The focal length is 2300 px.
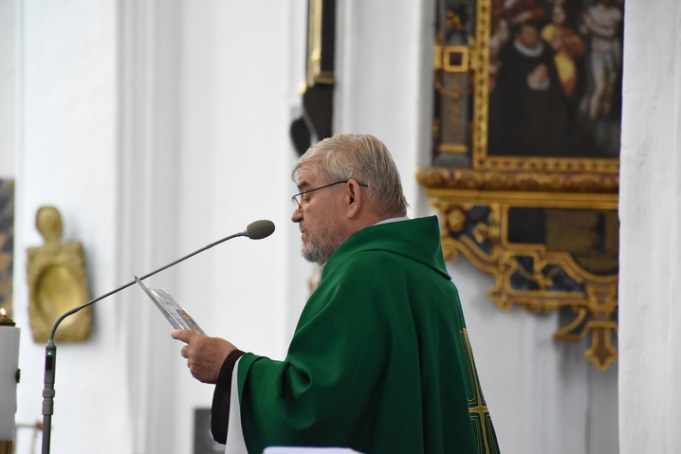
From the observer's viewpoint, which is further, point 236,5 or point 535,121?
point 236,5

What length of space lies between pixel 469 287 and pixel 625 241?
5593 mm

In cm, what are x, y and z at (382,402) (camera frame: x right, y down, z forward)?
(12, 49, 644)

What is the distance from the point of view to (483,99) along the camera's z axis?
1316 cm

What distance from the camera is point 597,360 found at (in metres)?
12.7

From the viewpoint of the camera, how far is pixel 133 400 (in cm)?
1898

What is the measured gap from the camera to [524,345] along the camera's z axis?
12.9 m

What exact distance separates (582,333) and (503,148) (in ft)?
3.82

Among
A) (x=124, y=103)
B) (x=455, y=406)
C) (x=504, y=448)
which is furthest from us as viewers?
(x=124, y=103)

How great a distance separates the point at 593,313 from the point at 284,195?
6.11m

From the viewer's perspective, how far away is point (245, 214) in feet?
62.3

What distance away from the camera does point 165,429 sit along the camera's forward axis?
62.7ft

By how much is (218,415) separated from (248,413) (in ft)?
0.35

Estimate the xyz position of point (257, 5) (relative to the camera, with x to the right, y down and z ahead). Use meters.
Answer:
(-0.70, -1.87, 19.39)

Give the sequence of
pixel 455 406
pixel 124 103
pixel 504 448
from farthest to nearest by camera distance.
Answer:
pixel 124 103 > pixel 504 448 > pixel 455 406

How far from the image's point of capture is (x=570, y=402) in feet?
42.1

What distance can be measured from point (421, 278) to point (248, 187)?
40.0ft

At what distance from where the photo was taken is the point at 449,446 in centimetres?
685

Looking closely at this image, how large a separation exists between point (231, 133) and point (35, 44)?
7.52ft

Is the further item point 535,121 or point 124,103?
point 124,103

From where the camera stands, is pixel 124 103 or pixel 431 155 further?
pixel 124 103

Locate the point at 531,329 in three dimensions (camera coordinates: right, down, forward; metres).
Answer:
(1.07, 0.57, 12.85)

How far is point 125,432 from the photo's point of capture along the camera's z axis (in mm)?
18922
